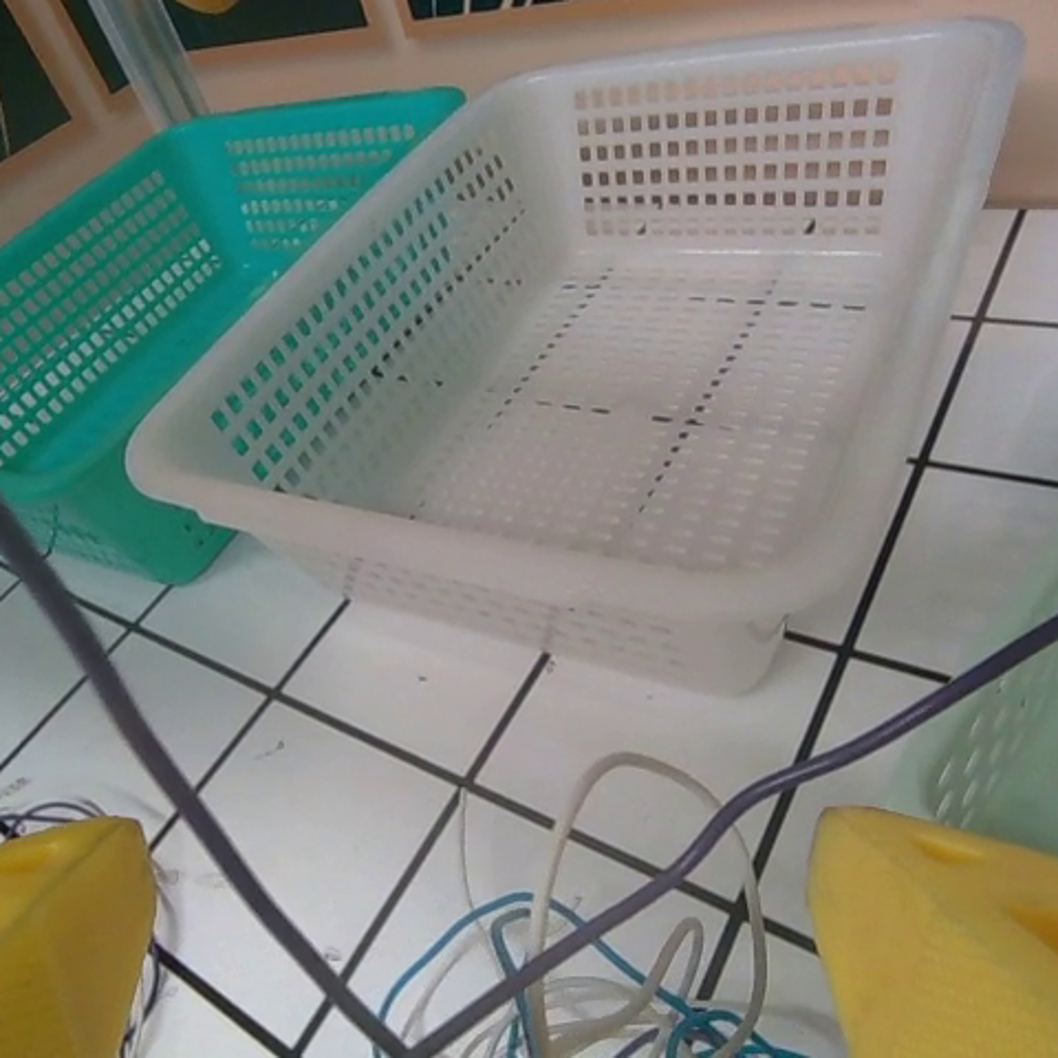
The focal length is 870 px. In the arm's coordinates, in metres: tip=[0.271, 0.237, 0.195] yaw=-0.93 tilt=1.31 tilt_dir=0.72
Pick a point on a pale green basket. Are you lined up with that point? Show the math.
Pale green basket: pixel (1050, 761)
Spot straight below the gripper: below the picture
Offset right in the picture ≈ 0.126 m
Offset up in the picture ≈ 0.099 m
Picture right, in the arm's axes = (cos(yaw), sin(yaw)) = (cos(-0.93), sin(-0.93)) = (0.598, -0.802)
Picture up, in the arm's axes = (-sin(yaw), cos(yaw)) = (0.802, 0.598)
Move = offset right × picture right + offset up × picture up = 0.126 × (0.598, -0.802) + 0.099 × (0.802, 0.598) = (0.155, -0.042) m
Goal = tip + move = (0.271, 0.237) + (0.155, -0.042) = (0.426, 0.195) m
Length of the move = √(0.155² + (-0.042)²) = 0.161 m
Lined up (within 0.02 m)? 0.161 ≥ 0.02, so no
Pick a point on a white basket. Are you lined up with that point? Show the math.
White basket: pixel (580, 395)
Spot straight below the gripper: below the picture
Offset right in the picture ≈ 0.012 m
Offset up in the picture ≈ 0.324 m
Picture right, in the arm's axes = (cos(yaw), sin(yaw)) = (cos(-0.93), sin(-0.93)) = (0.598, -0.802)
Picture up, in the arm's axes = (-sin(yaw), cos(yaw)) = (0.802, 0.598)
Move = offset right × picture right + offset up × picture up = 0.012 × (0.598, -0.802) + 0.324 × (0.802, 0.598) = (0.267, 0.184) m
Goal = tip + move = (0.271, 0.237) + (0.267, 0.184) = (0.538, 0.421) m
Length of the move = √(0.267² + 0.184²) = 0.324 m
Lined up (within 0.02 m)? 0.324 ≥ 0.02, so no
